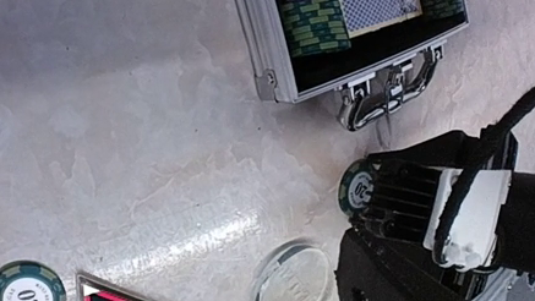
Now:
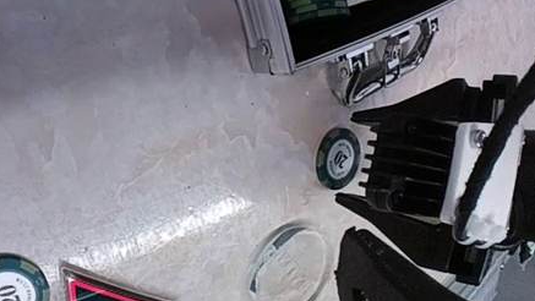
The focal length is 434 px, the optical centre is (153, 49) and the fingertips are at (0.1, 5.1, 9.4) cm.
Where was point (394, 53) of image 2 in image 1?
[397, 80]
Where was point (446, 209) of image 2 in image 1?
[428, 238]
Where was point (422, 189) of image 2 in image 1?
[409, 220]
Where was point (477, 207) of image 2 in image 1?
[452, 237]
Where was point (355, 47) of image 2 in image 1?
[357, 76]
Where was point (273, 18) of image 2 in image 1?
[278, 50]
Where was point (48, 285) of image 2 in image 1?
[65, 291]
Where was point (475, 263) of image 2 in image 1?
[462, 286]
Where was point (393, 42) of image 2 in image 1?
[396, 70]
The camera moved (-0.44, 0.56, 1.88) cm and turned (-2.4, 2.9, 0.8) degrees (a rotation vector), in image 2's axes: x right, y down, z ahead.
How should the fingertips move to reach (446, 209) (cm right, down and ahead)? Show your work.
Match in image 1: (428, 238)
Lens distortion: too large to triangulate
Estimated depth ≈ 11.7 cm
Right of the camera ≈ 10.0 cm
Down from the camera ≈ 5.4 cm
From the fingertips = (right, down, depth) - fingertips = (10.0, 5.4, 11.7) - (0.1, 5.1, 9.4) = (9.9, 0.3, 2.3) cm
If I closed now, would that point be between the fingertips? no
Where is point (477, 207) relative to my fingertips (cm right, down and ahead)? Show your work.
Match in image 1: (452, 237)
Lens distortion: too large to triangulate
Estimated depth ≈ 11.8 cm
Right of the camera ≈ 11.7 cm
Down from the camera ≈ 5.7 cm
From the fingertips = (right, down, depth) - fingertips = (11.7, 5.7, 11.8) - (0.1, 5.1, 9.4) = (11.6, 0.6, 2.4) cm
If I closed now, would that point be between the fingertips? no
